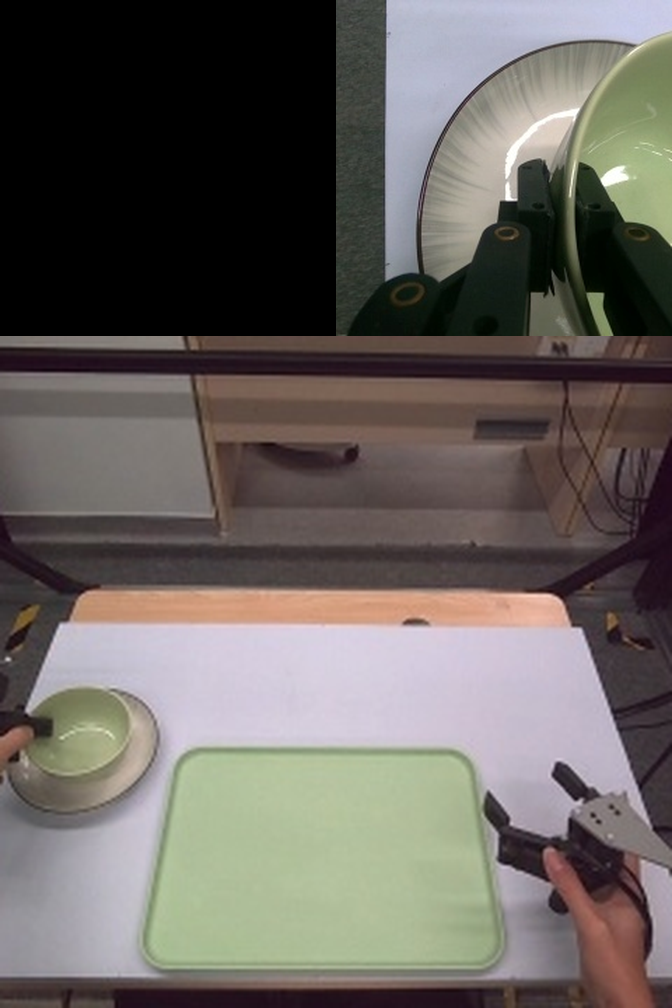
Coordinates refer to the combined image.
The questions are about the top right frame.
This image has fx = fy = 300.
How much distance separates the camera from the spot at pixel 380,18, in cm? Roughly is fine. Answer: I'd say 86 cm.
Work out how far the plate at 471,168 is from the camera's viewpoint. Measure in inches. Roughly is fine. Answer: Its depth is about 6 in.
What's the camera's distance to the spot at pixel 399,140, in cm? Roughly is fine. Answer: 16 cm or so.
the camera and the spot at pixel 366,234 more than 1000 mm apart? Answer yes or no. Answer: no
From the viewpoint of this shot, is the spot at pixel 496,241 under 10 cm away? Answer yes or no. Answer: yes
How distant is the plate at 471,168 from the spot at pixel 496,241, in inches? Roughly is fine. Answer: 3 in or so.
